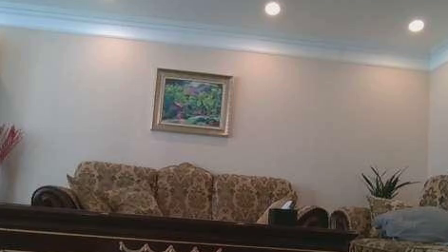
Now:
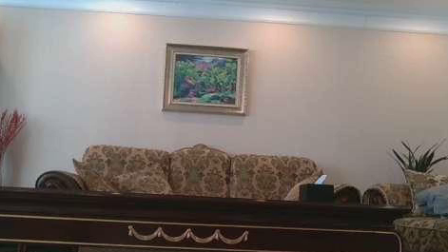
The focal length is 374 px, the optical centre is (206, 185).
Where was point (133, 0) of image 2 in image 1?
[127, 26]
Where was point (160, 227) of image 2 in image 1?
[146, 243]
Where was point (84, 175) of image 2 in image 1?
[76, 190]
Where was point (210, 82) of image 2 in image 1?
[197, 105]
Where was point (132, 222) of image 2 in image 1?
[122, 238]
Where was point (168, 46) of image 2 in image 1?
[159, 70]
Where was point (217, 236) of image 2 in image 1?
out of view
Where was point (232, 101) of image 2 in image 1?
[217, 123]
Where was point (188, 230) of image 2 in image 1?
[170, 247]
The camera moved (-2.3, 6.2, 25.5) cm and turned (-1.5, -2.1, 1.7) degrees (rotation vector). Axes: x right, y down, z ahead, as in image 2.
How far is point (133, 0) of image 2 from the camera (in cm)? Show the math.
Same point in image 1: (127, 26)
Lens distortion: small
With the camera's turn undone = (127, 26) rotated by (1.5, 2.1, -1.7) degrees = (136, 18)
Disparity in y = 18 - 0 = 18 px
Pixels from centre = 18 - 185 = -167 px
Depth = (focal length * move down - pixels from centre * move ahead) / disparity = (374 * 6.2 - (-167) * 25.5) / 18 = (2318.8 - (-4258.5)) / 18 = 6577.3 / 18 = 365.4 cm
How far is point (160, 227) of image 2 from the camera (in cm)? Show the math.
Same point in image 1: (146, 243)
Lens distortion: small
With the camera's turn undone = (146, 243) rotated by (1.5, 2.1, -1.7) degrees = (162, 234)
Disparity in y = 234 - 227 = 7 px, too small to triangulate
Estimated depth ≈ 141.0 cm
